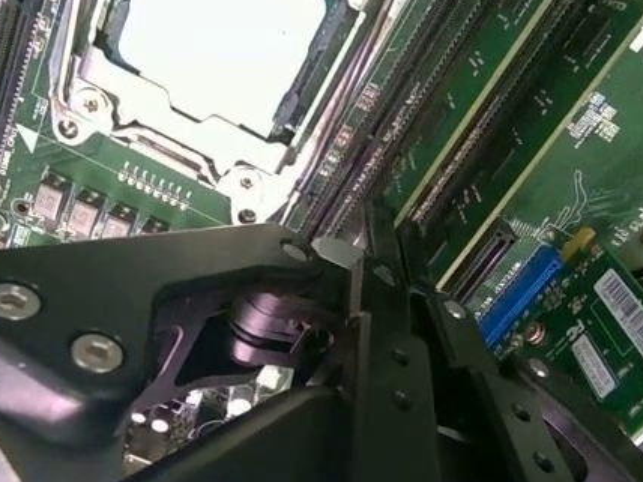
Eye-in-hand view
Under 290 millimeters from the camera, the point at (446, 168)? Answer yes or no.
Yes.
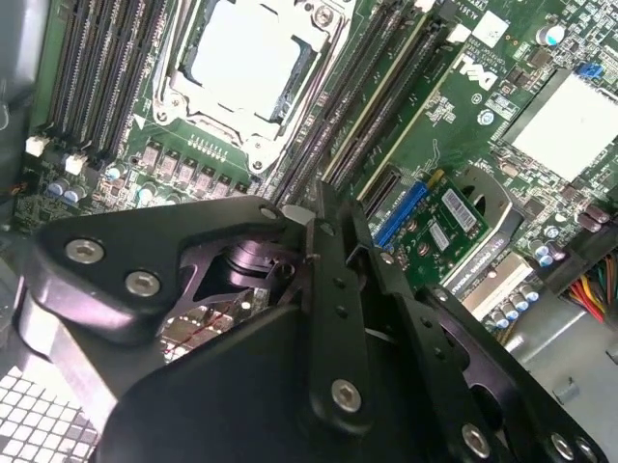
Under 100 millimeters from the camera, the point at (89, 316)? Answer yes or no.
Yes.
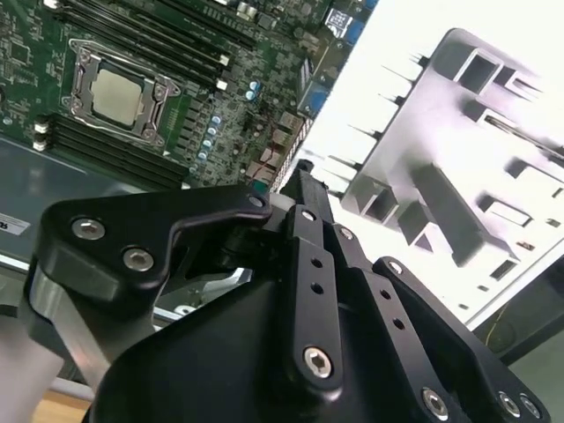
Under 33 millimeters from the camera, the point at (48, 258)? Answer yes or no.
No.
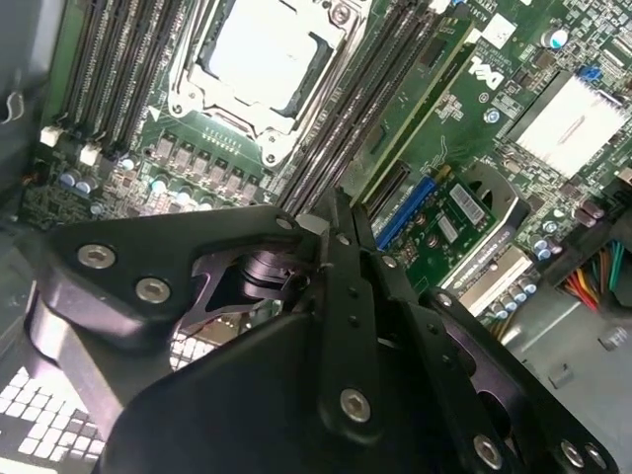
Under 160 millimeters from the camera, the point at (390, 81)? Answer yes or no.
No.
